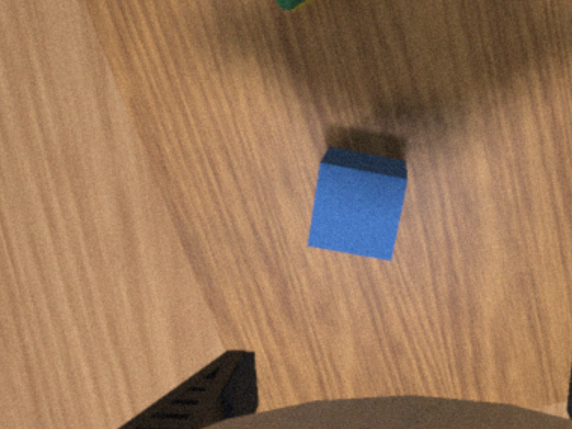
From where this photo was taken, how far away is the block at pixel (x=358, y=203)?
about 22.9 cm
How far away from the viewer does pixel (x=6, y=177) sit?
about 28.5 cm
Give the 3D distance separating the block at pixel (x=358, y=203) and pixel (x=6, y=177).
about 15.1 cm
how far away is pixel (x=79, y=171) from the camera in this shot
about 27.9 cm
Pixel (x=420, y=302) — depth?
about 27.0 cm
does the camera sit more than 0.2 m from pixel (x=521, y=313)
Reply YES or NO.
YES
